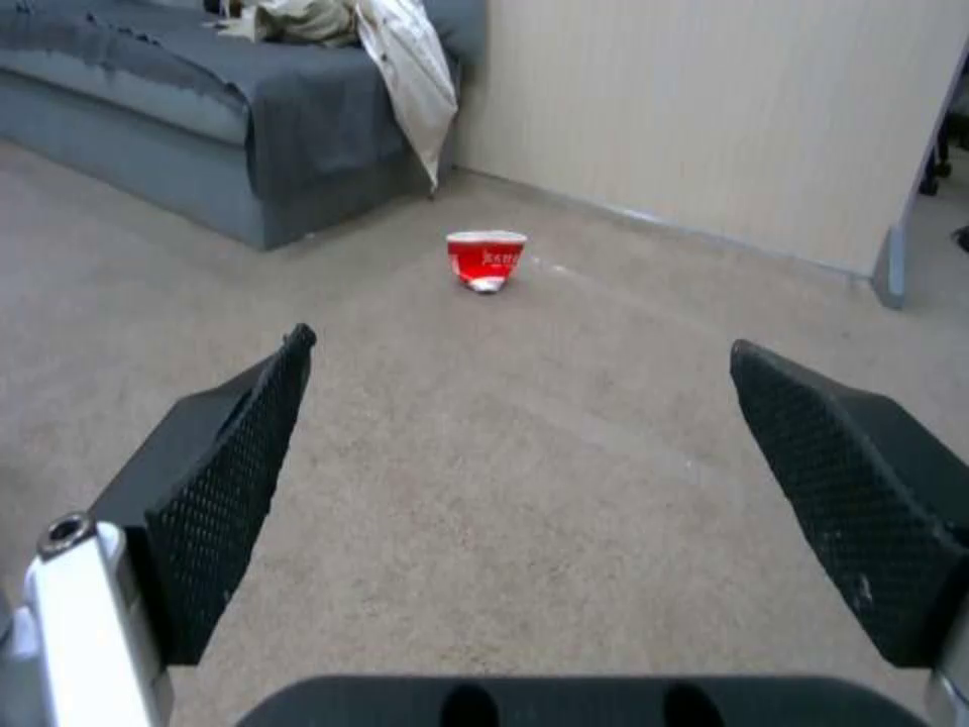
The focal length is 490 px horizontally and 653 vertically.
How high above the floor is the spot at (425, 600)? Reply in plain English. Relative to the floor, the height of the spot at (425, 600) is 0.0 cm.
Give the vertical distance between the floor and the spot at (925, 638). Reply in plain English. Relative to the floor, the height of the spot at (925, 638) is 32.1 cm.
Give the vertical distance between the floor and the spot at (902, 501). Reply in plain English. Relative to the floor, the height of the spot at (902, 501) is 33.5 cm.
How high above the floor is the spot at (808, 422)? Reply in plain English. Measured up from the floor, the spot at (808, 422) is at 33.1 cm.
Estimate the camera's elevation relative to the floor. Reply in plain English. The lens's height over the floor is 38.1 cm.
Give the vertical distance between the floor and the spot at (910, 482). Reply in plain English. The spot at (910, 482) is 33.7 cm above the floor.
